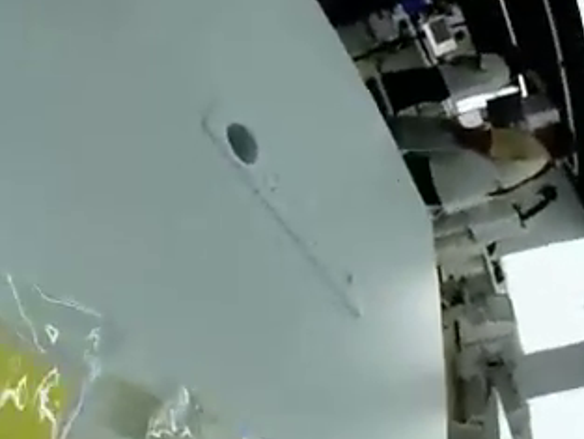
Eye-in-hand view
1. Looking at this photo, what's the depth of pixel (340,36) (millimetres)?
It's 2711 mm away.
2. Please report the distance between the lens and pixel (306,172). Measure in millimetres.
Looks like 460 mm.
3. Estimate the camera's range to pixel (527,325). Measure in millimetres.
4455 mm or so.
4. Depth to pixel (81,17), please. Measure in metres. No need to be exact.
Pixel (81,17) sits about 0.22 m away.
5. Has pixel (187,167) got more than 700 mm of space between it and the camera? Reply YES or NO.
NO
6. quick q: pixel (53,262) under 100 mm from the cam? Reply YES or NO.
NO
